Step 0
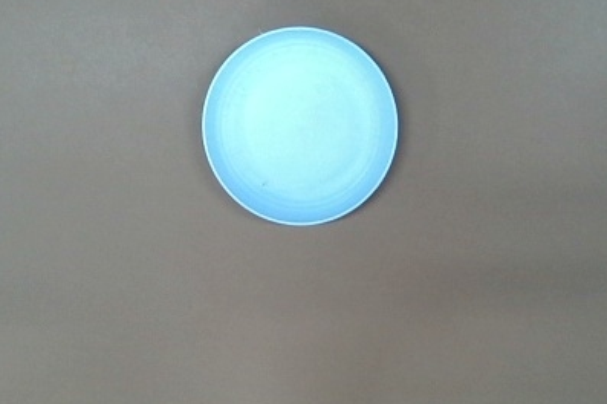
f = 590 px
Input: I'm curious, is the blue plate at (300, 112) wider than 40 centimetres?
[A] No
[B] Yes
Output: [A]
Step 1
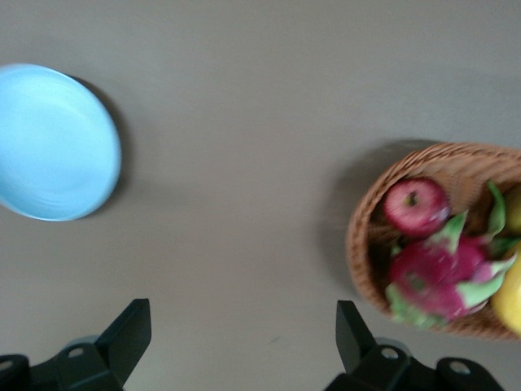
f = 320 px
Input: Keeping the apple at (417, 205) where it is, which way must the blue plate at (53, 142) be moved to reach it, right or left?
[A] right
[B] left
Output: [A]
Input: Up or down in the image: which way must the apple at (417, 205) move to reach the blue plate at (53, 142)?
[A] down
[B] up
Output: [B]
